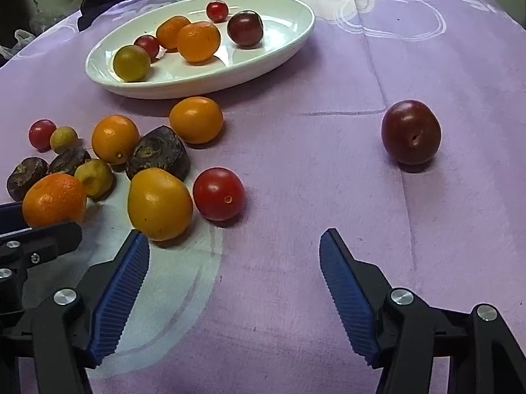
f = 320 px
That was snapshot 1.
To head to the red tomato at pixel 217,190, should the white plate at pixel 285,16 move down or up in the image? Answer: down
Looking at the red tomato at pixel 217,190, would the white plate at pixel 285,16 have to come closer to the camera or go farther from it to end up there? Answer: closer
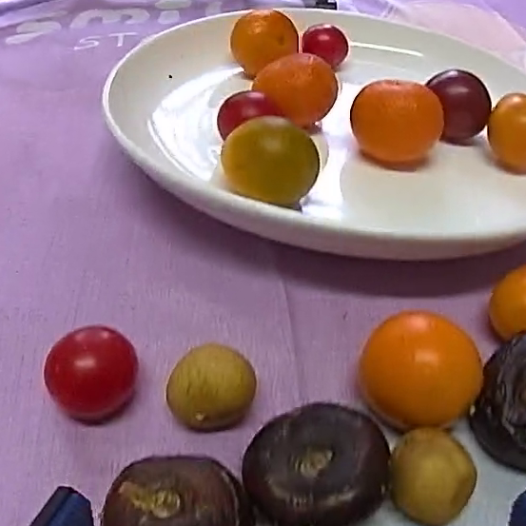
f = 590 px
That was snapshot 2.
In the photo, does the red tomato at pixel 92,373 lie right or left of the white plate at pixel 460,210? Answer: left
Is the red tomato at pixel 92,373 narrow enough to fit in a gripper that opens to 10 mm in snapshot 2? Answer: no
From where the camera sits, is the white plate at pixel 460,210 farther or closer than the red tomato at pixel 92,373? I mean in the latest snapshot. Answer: farther
